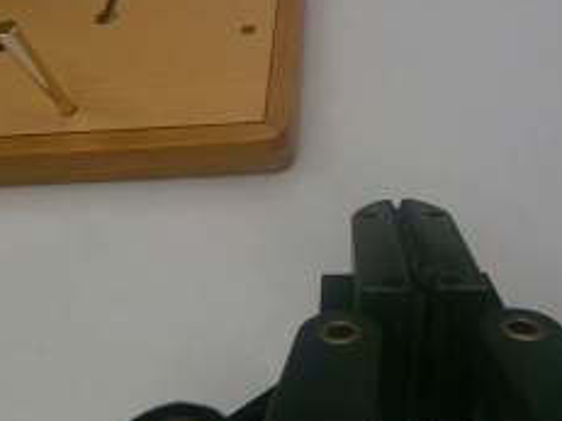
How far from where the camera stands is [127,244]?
207 mm

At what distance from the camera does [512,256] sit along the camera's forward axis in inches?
7.00

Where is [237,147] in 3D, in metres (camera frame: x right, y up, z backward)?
(-0.016, 0.024, -0.202)

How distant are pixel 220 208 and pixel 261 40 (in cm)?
7.4

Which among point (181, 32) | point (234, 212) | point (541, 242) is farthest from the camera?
point (181, 32)

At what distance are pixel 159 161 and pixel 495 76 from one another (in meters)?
0.145

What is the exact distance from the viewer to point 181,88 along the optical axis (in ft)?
0.709

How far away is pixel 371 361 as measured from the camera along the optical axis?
6.3 cm

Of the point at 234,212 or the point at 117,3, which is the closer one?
the point at 234,212

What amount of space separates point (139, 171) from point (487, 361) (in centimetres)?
17.6

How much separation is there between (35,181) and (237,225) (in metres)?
0.085

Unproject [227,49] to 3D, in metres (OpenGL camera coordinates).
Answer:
(-0.021, 0.067, -0.224)

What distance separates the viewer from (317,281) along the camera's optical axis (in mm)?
186

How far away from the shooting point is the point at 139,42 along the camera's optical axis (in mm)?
236

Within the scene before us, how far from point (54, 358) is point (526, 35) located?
0.233 metres

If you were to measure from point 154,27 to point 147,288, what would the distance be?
0.381 feet

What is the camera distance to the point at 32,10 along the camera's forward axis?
26.0cm

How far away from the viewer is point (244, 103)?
20.6 cm

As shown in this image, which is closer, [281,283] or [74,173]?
[281,283]

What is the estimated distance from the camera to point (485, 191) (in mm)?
193

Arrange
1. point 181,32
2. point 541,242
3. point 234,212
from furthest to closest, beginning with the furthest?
1. point 181,32
2. point 234,212
3. point 541,242

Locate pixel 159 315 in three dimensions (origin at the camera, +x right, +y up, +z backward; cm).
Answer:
(-4.1, -3.6, -19.0)

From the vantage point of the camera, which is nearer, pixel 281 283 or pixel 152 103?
pixel 281 283
